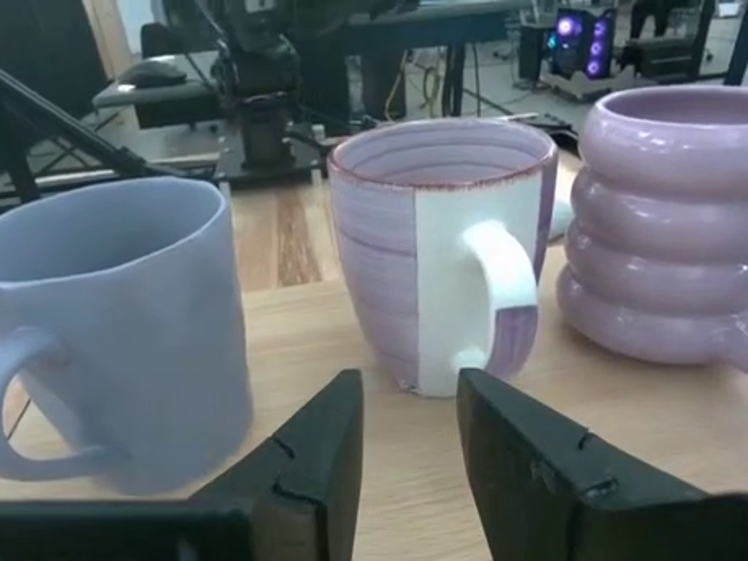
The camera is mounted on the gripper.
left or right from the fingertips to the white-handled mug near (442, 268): Right
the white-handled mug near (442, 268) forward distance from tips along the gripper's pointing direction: 7.5 centimeters
